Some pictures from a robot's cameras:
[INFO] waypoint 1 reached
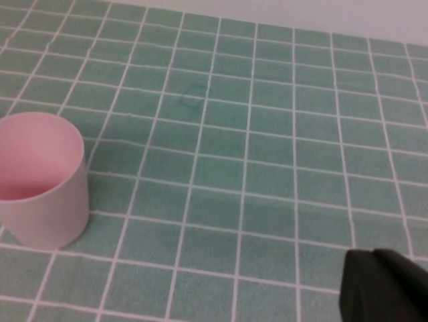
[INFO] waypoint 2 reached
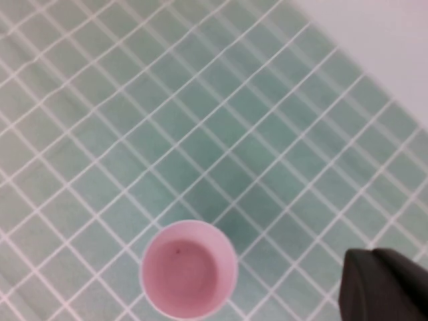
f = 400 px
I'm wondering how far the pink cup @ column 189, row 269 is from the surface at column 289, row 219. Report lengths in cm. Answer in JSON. {"answer_cm": 14.1}
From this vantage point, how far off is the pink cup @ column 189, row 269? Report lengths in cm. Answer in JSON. {"answer_cm": 41.0}
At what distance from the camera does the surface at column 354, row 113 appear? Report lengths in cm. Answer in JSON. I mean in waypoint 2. {"answer_cm": 52.4}
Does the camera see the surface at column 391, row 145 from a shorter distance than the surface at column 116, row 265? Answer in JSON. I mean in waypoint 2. {"answer": false}
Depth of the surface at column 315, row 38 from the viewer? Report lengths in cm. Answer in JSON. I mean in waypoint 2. {"answer_cm": 54.8}
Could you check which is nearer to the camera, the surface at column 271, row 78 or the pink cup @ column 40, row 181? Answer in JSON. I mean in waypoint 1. {"answer": "pink cup @ column 40, row 181"}
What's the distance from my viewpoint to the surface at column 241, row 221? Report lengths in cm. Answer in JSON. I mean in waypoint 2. {"answer_cm": 47.2}
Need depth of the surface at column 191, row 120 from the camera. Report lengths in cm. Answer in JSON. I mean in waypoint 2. {"answer_cm": 50.1}
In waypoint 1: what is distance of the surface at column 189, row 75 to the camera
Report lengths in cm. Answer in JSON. {"answer_cm": 49.1}
